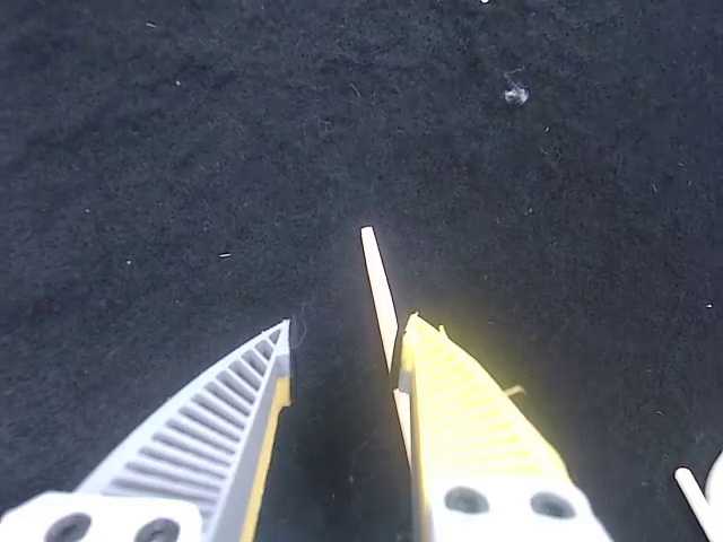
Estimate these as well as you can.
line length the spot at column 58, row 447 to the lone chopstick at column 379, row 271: 0.098 metres.
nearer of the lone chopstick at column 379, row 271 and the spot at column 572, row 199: The lone chopstick at column 379, row 271.
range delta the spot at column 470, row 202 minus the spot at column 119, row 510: 0.101 metres.
